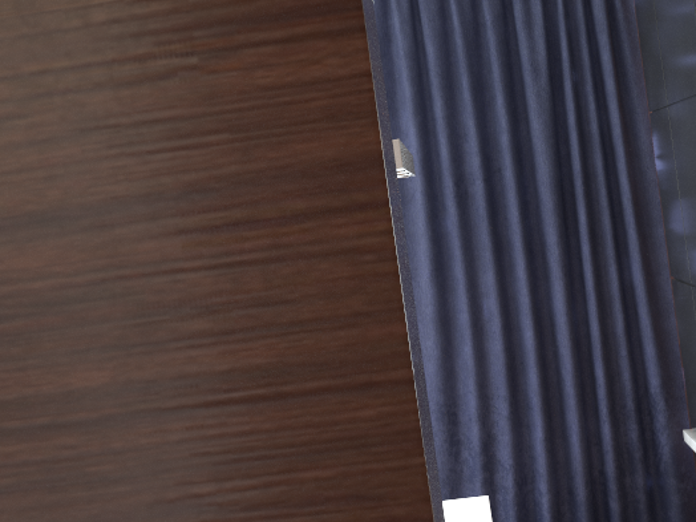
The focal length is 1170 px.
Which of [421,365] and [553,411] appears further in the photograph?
[553,411]

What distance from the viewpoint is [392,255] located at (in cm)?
44

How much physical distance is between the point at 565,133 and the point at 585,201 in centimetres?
28

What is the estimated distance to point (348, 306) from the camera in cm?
45

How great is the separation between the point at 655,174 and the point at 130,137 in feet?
13.3

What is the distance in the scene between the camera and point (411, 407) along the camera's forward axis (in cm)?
45

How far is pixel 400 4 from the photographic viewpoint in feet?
14.2

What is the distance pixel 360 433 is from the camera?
0.45 m

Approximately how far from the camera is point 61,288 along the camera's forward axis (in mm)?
455

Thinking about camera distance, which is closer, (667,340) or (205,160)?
(205,160)

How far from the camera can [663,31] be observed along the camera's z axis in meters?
3.78

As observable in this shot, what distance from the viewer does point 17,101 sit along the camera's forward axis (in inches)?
17.8

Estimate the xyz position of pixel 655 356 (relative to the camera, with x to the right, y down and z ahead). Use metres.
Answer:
(1.13, 0.35, 4.32)

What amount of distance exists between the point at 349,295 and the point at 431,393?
4.01m

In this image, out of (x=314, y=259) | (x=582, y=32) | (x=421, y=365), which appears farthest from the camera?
(x=582, y=32)

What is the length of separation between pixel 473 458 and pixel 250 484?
4055 millimetres

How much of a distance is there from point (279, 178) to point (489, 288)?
3965mm

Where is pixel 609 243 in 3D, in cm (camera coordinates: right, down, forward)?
(96, -6, 433)

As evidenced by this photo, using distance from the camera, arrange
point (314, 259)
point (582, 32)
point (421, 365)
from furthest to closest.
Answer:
1. point (582, 32)
2. point (421, 365)
3. point (314, 259)

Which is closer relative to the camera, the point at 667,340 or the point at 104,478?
the point at 104,478

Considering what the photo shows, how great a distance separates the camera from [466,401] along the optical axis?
4.42 metres

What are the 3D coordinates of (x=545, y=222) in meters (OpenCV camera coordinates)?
(0.73, -0.14, 4.33)

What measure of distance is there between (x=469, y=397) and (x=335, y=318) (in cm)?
401
